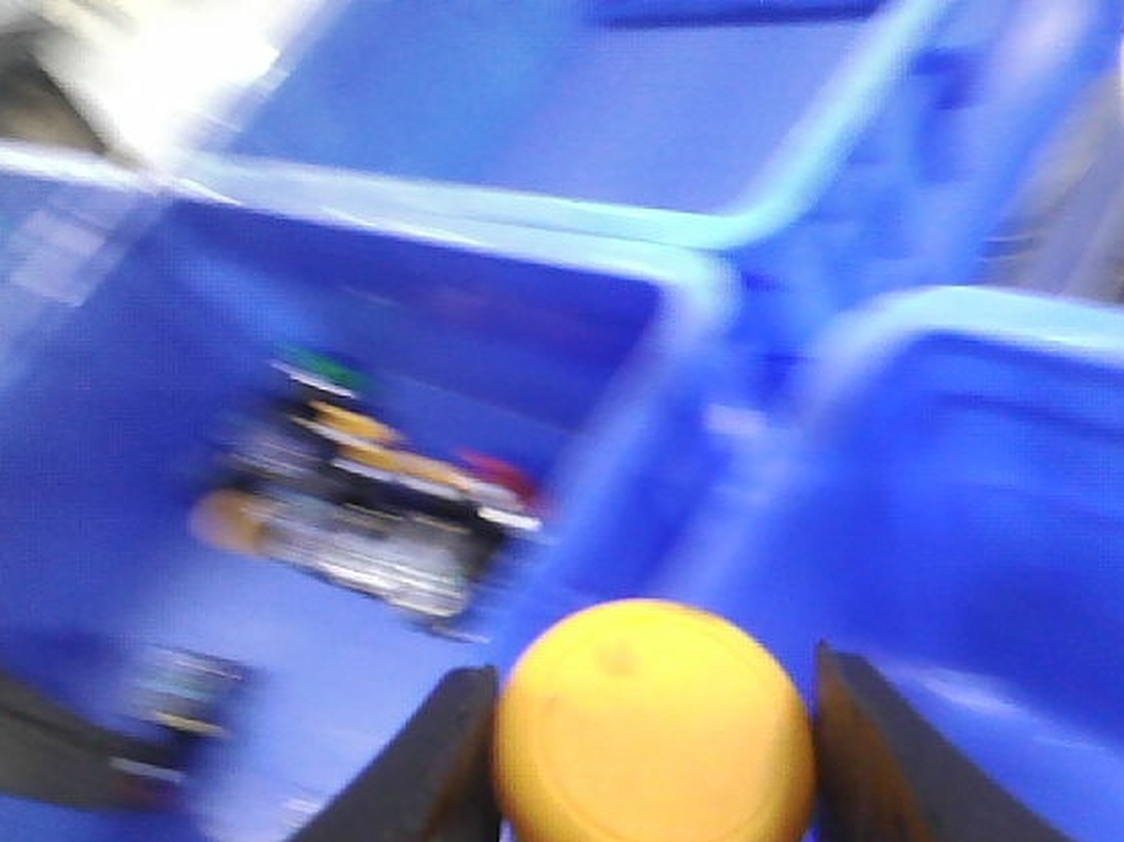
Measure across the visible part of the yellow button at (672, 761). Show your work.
True size ≈ 3.2 cm
Edge pixels: (496, 761), (812, 761)
Size in pixels = 812 - 496 = 316 px
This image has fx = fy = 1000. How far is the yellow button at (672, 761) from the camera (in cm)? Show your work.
Distance = focal length × true size / size in pixels = 1000 × 3.2 / 316 = 10.1 cm
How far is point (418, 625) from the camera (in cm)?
46.1
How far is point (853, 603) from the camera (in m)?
0.302
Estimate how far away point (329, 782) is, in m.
0.466
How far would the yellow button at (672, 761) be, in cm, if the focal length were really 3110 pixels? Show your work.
Distance = focal length × true size / size in pixels = 3110 × 3.2 / 316 = 31.5 cm
